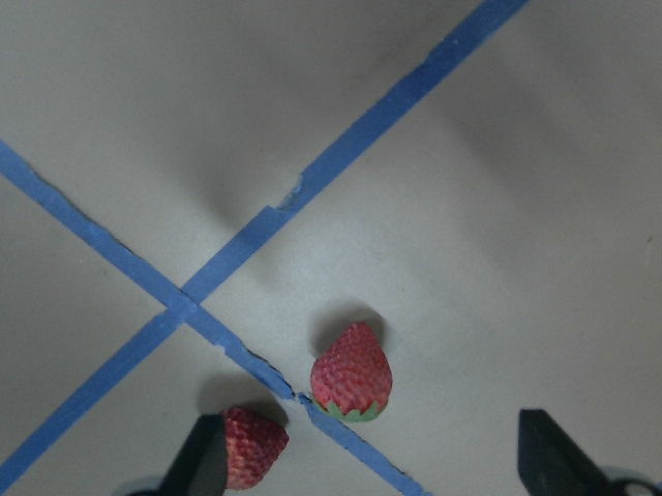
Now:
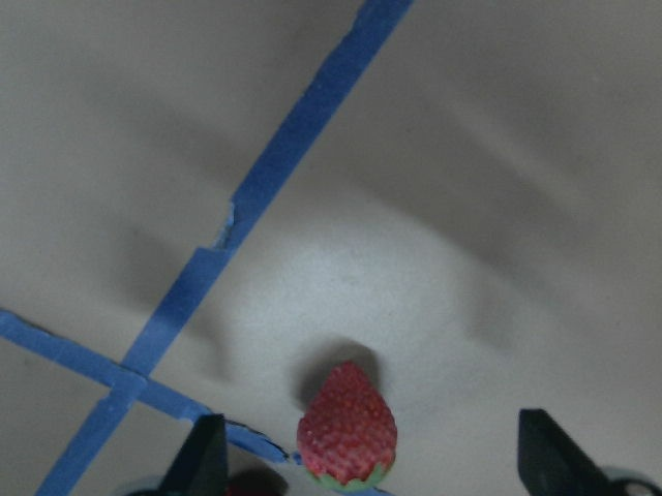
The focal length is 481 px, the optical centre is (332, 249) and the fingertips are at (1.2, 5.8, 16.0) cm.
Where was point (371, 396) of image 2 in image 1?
[377, 351]
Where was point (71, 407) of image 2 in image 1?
[130, 318]
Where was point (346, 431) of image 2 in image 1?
[354, 371]
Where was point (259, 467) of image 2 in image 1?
[268, 399]
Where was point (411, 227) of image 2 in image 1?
[436, 220]
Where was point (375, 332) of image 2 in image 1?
[388, 303]
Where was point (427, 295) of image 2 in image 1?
[436, 279]
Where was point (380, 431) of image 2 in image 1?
[380, 377]
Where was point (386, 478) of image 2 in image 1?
[378, 419]
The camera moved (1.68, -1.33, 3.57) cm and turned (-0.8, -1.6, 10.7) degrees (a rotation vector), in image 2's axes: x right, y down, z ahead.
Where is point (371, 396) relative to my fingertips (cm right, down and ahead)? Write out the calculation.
Match in image 1: (377, 351)
Lens distortion: small
Corrected for the turn = (377, 351) rotated by (0.8, 1.6, -10.7) degrees = (408, 333)
Shift in y = 333 − 396 = -63 px
Pixels from centre = 333 − 249 = 84 px
Depth = (focal length × move down − pixels from centre × move ahead) ÷ shift = (481 × (-1.33) − 84 × 3.57) ÷ (-63) = (-639.73 − 299.88) ÷ (-63) = -939.61 ÷ (-63) = 14.9 cm
Right of the camera = (x − centre x) × depth ÷ focal length = (371 − 332) × 14.9 ÷ 481 = 1.2 cm
Down from the camera = (y − centre y) × depth ÷ focal length = (396 − 249) × 14.9 ÷ 481 = 4.6 cm
From the fingertips = (right, down, depth) − fingertips = (1.2, 4.6, 14.9) − (1.2, 5.8, 16.0) = (0.0, -1.2, -1.1) cm
Is that point where the fingertips would close? maybe
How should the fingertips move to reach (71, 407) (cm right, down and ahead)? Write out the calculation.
Match in image 1: (130, 318)
Lens distortion: small
Corrected for the turn = (130, 318) rotated by (0.8, 1.6, -10.7) degrees = (161, 345)
Shift in x = 161 − 71 = 90 px
Pixels from centre = 161 − 332 = -171 px
Depth = (focal length × move right − pixels from centre × move ahead) ÷ shift = (481 × 1.68 − (-171) × 3.57) ÷ 90 = (808.08 − (-610.47)) ÷ 90 = 1418.55 ÷ 90 = 15.8 cm
Right of the camera = (x − centre x) × depth ÷ focal length = (71 − 332) × 15.8 ÷ 481 = -8.6 cm
Down from the camera = (y − centre y) × depth ÷ focal length = (407 − 249) × 15.8 ÷ 481 = 5.2 cm
From the fingertips = (right, down, depth) − fingertips = (-8.6, 5.2, 15.8) − (1.2, 5.8, 16.0) = (-9.8, -0.6, -0.2) cm
Is that point where the fingertips would close? no
